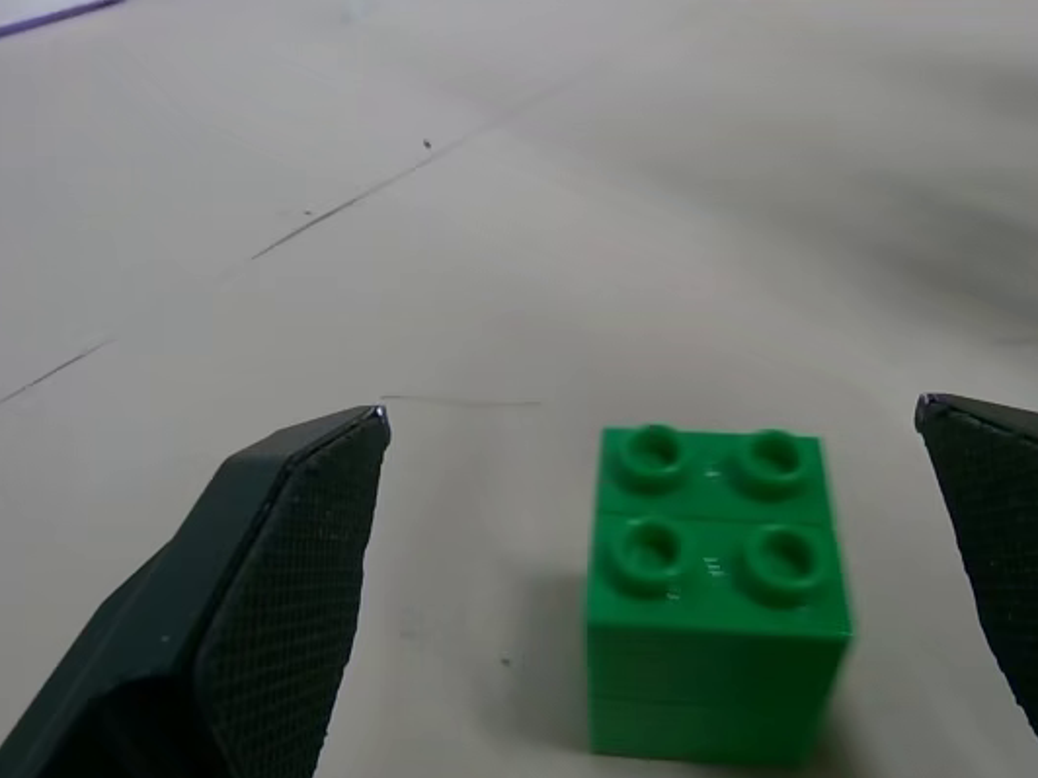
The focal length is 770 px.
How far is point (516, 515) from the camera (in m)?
0.141
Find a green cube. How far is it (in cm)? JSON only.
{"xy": [713, 591], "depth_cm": 9.3}
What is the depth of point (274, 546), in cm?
6.6
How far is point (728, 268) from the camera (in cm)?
20.2
